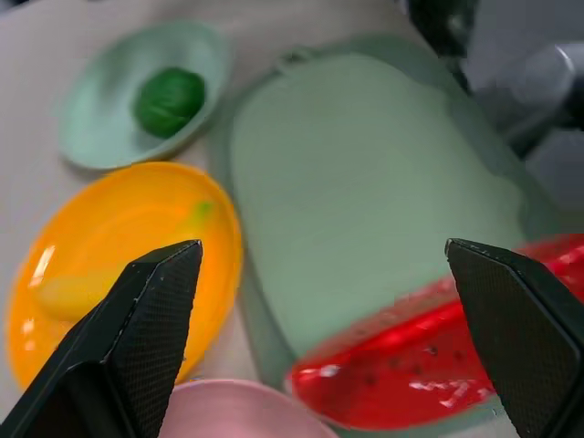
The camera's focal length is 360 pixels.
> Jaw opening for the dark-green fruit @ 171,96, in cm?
Maybe 7 cm.
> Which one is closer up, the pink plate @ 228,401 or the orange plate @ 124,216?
Going with the pink plate.
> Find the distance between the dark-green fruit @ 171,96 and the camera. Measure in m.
I'd say 0.31 m.
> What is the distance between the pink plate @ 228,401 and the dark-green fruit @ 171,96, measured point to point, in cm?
Approximately 25 cm.
